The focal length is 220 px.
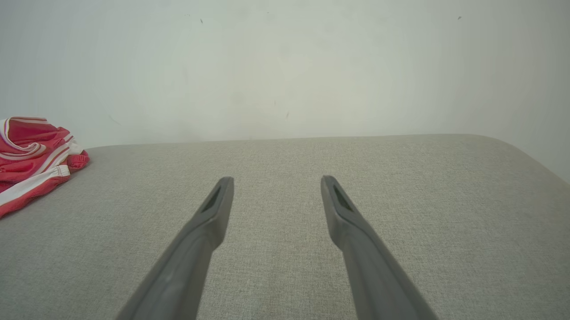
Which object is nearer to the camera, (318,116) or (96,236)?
(96,236)

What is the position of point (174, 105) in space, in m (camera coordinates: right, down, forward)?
(-0.306, -0.153, 0.611)

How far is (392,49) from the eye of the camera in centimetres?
46.9

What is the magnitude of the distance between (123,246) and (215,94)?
1.412 ft

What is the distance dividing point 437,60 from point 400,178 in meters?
0.343

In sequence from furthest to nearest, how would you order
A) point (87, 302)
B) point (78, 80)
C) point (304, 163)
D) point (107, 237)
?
point (78, 80) → point (304, 163) → point (107, 237) → point (87, 302)

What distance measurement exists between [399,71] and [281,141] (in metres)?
0.317

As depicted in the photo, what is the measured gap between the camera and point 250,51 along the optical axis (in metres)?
0.513

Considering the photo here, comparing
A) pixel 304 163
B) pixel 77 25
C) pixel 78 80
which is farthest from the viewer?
pixel 78 80

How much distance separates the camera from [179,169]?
0.374 metres

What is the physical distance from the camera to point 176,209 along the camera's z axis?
0.942 feet

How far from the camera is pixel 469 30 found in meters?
0.429

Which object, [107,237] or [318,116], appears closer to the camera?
[107,237]

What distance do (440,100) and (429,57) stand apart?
0.345ft

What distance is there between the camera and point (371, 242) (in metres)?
0.071

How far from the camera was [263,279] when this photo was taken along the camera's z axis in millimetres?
202

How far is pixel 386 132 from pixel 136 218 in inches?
21.94

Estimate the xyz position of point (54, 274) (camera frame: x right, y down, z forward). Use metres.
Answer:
(-0.255, 0.129, 0.228)

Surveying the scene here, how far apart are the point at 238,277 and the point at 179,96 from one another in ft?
1.771

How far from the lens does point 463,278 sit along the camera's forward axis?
0.183 m

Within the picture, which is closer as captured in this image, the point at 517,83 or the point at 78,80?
the point at 517,83

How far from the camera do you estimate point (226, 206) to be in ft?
0.300

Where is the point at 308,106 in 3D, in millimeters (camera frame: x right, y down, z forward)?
(65, -136, 560)
